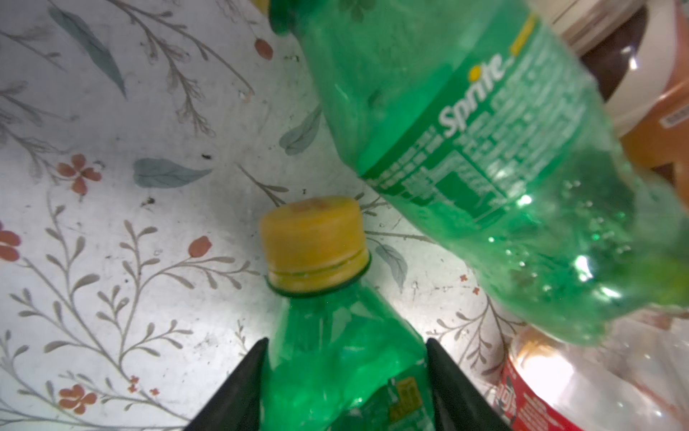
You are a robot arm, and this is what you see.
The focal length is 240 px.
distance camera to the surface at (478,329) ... 13 cm
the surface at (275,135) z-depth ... 10 cm
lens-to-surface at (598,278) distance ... 7 cm
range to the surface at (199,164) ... 10 cm
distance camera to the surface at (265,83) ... 10 cm
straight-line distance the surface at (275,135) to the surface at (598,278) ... 12 cm
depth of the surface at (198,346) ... 12 cm
